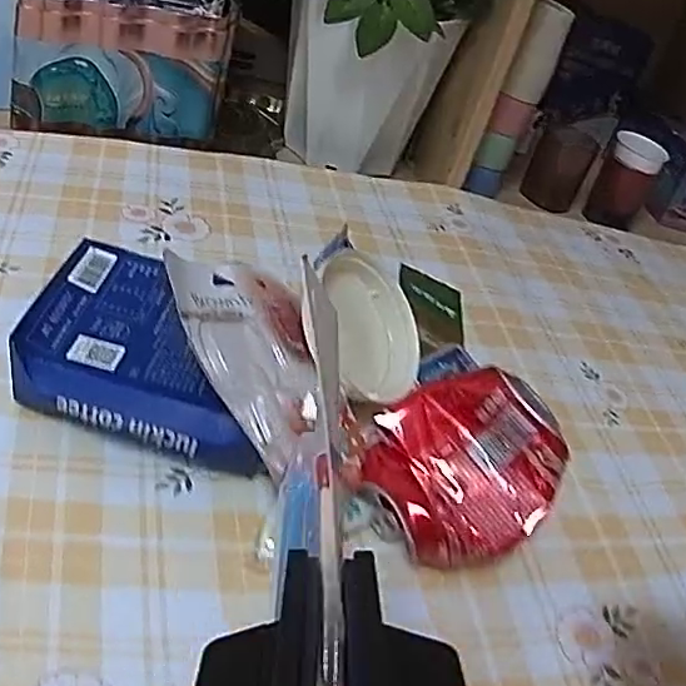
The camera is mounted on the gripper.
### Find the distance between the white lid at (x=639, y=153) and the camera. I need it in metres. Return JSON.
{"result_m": 0.811}

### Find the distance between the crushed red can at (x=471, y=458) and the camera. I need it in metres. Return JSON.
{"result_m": 0.397}

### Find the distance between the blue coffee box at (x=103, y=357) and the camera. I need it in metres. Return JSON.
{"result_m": 0.398}

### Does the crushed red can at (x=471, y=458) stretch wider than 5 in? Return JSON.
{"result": false}

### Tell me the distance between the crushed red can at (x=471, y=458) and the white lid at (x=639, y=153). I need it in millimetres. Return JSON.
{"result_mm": 585}

